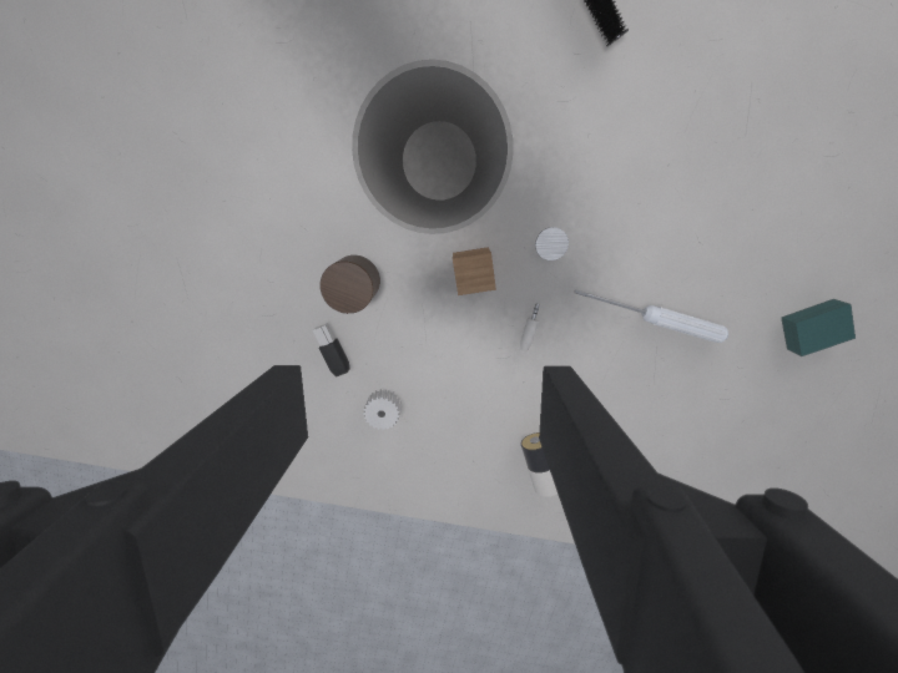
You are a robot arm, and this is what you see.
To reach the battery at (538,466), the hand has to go right.
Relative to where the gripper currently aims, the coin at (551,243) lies eight centimetres right and two centimetres up.
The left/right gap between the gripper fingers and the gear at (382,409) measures five centimetres left.
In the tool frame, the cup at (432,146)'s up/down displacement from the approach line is nine centimetres up.
